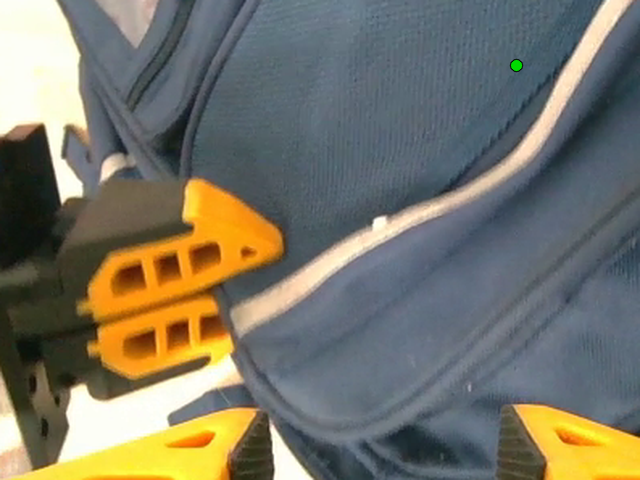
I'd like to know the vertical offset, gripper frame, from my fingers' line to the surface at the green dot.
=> 3.3 cm up
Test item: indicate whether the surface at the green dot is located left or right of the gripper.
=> right
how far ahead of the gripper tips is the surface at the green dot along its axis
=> 8.9 cm
